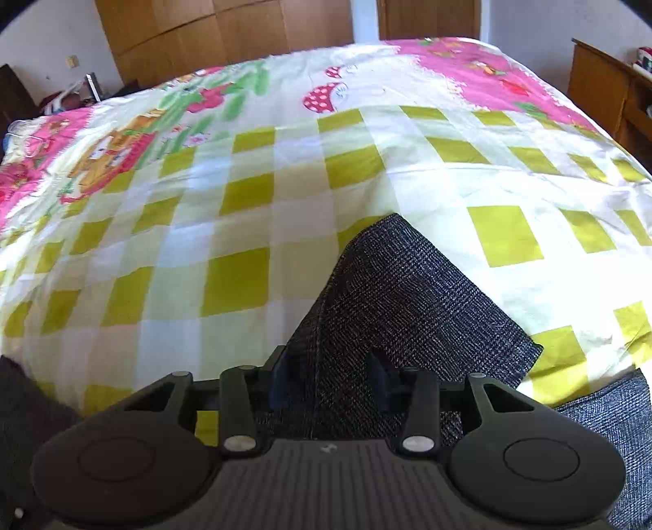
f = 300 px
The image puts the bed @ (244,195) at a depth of 28.1 cm.
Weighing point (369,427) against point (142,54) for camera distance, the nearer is point (369,427).
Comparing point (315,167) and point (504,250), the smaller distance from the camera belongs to point (504,250).
